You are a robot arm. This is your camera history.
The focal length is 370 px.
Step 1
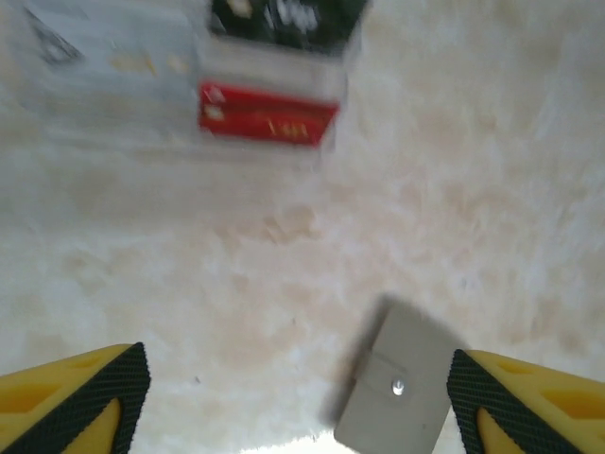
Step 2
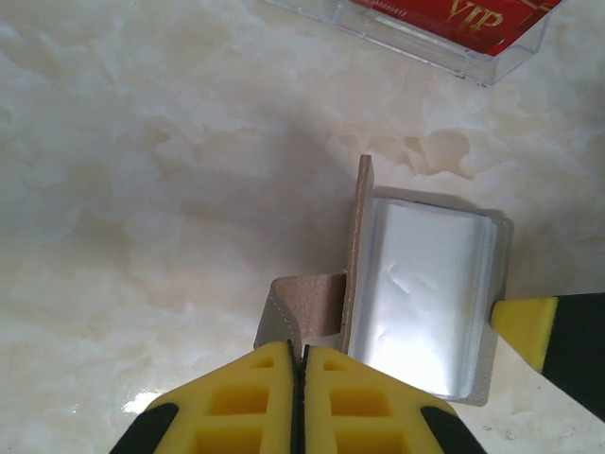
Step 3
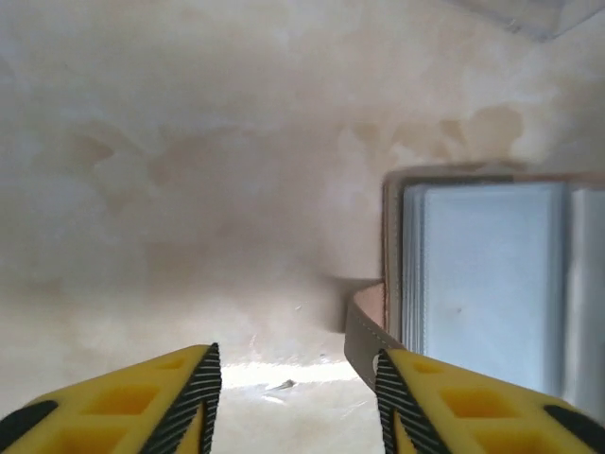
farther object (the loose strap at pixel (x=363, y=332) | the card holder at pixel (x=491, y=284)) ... the card holder
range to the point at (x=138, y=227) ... 0.13 meters
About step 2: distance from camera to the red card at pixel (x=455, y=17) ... 0.19 meters
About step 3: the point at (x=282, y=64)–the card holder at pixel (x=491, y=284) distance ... 0.12 meters
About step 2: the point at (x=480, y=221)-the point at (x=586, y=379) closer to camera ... the point at (x=586, y=379)
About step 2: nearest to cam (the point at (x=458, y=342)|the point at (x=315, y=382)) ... the point at (x=315, y=382)
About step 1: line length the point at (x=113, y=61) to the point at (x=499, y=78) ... 0.34 meters
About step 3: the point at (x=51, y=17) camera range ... 0.11 meters
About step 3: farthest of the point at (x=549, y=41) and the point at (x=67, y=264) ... the point at (x=549, y=41)
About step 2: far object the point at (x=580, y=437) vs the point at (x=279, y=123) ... the point at (x=580, y=437)
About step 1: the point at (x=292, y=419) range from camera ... 0.26 meters
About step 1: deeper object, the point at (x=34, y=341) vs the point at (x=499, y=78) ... the point at (x=499, y=78)
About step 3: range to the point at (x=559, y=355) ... 0.15 meters
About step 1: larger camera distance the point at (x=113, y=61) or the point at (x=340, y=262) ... the point at (x=340, y=262)
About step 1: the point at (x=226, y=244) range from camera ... 0.27 meters
